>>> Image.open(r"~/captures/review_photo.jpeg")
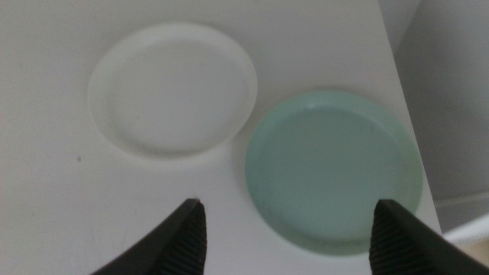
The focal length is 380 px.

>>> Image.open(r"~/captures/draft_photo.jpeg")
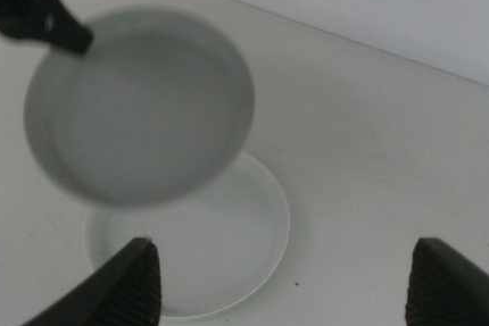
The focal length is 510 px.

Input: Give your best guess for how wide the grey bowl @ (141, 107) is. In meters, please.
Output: 0.183
